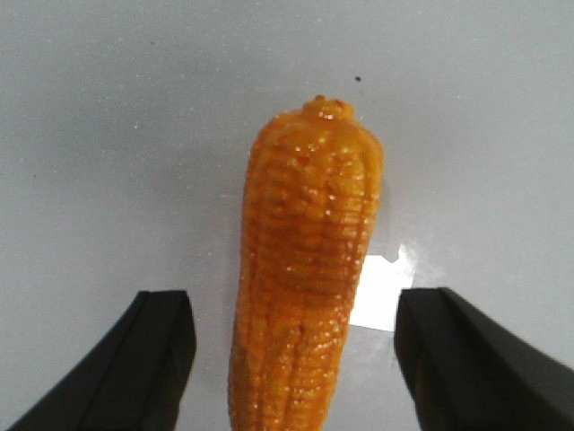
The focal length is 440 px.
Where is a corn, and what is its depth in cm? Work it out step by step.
Location: (311, 192)
Edge pixels: (242, 259), (359, 272)
Size in pixels = √((359 - 242)² + (272 - 259)²) = 118 px
Actual size ≈ 3.5 cm
Distance from the camera = focal length · actual size / size in pixels = 440 · 3.5 / 118 = 13.1 cm
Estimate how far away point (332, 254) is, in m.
0.124
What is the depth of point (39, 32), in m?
0.159
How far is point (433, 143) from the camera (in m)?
0.160
